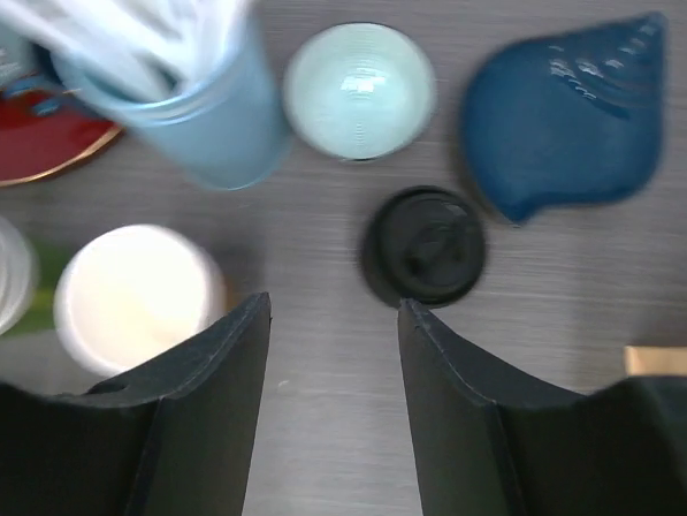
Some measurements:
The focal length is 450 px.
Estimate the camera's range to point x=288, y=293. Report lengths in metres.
That's 0.379 m.
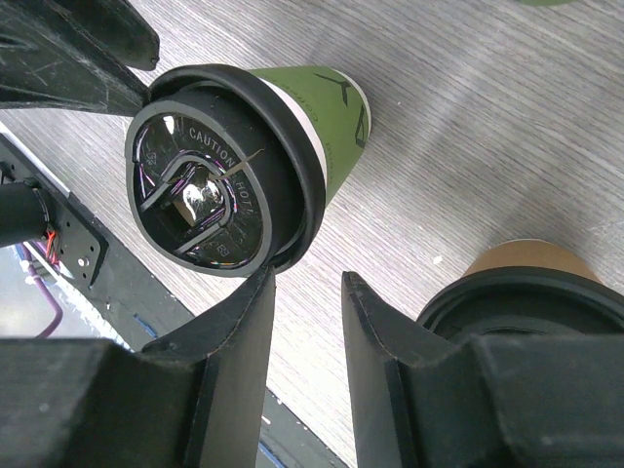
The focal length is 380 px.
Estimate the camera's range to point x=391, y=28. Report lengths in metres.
That's 0.213 m.
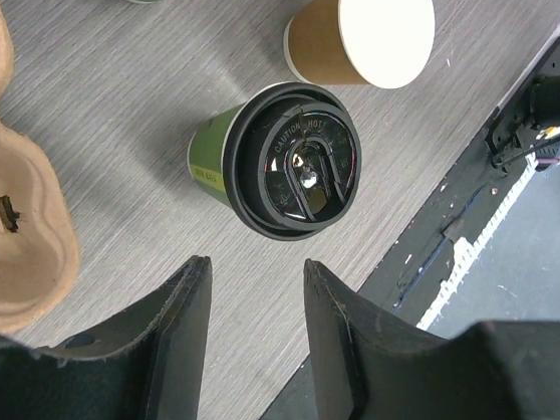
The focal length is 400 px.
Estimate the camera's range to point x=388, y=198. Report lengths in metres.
That's 0.422 m.
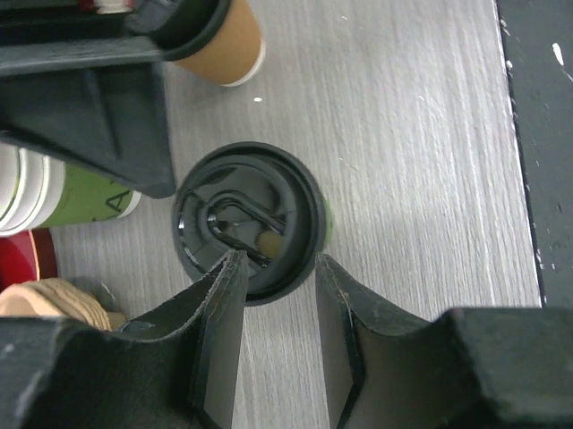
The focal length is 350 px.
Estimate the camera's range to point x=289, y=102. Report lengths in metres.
That's 0.299 m.
